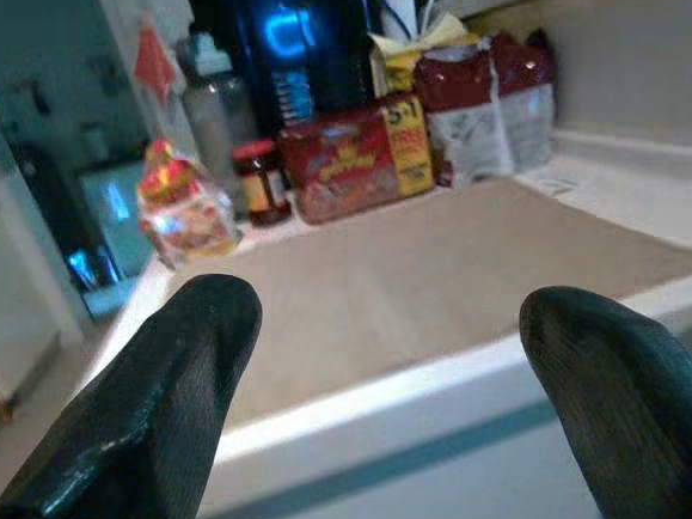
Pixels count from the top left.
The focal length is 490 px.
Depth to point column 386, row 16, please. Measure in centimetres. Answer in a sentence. The camera is separated from point column 386, row 16 by 74.9 centimetres.
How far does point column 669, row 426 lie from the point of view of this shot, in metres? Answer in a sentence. Seen from the camera, point column 669, row 426 lies at a depth of 0.060 metres.
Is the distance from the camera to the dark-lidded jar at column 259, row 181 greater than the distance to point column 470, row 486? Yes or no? Yes.
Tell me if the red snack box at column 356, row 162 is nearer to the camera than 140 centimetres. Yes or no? Yes.
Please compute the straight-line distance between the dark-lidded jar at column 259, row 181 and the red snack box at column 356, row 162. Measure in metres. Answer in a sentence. The dark-lidded jar at column 259, row 181 and the red snack box at column 356, row 162 are 0.132 metres apart.
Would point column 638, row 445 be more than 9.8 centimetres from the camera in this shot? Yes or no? No.
